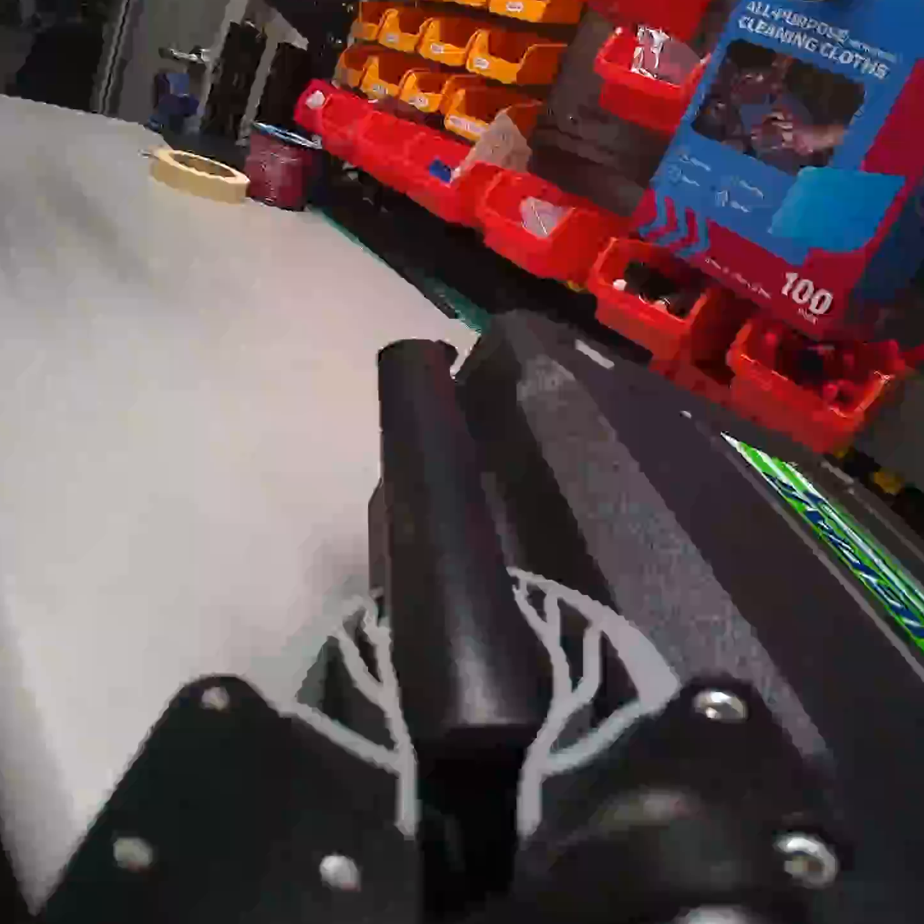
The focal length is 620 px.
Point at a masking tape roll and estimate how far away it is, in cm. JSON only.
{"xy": [183, 170], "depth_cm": 66.8}
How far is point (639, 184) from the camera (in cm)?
69.7
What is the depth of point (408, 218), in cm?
84.1
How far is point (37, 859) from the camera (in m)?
0.126
